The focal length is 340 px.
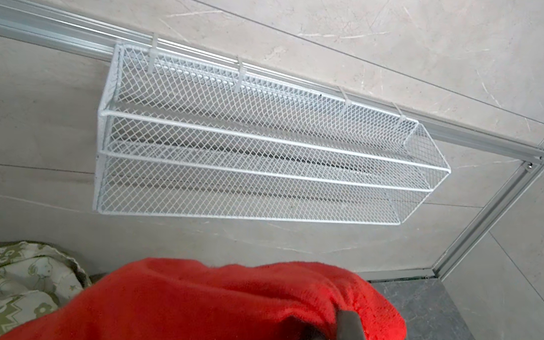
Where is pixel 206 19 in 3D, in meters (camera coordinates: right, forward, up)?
(-0.071, 0.393, 0.162)

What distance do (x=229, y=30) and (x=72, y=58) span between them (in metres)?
0.168

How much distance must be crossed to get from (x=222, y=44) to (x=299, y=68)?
0.104 meters

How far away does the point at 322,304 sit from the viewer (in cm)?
9.2

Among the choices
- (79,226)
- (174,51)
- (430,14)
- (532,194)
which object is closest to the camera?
(174,51)

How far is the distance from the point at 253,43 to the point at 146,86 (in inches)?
5.13

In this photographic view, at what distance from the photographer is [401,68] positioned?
18.78 inches

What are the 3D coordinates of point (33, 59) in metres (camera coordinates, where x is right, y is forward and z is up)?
(-0.244, 0.397, 0.111)

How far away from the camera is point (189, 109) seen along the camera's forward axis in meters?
0.433

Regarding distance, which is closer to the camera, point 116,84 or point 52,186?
point 116,84

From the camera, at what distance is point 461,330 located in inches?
31.15

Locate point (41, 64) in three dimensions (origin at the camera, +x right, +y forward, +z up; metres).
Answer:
(-0.238, 0.401, 0.108)

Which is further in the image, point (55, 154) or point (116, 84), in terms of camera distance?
point (55, 154)

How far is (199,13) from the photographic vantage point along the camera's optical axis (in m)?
0.387

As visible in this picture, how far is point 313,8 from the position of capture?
39.8cm

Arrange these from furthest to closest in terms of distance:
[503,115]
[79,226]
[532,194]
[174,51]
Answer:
[532,194]
[503,115]
[79,226]
[174,51]

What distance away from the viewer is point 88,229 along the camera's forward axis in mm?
561

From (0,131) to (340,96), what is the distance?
0.406 metres

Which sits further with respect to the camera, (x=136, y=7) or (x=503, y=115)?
(x=503, y=115)

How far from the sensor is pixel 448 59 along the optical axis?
482mm

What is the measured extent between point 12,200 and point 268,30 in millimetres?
390

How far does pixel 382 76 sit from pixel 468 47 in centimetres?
15.0

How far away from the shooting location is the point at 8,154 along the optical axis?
0.463 m
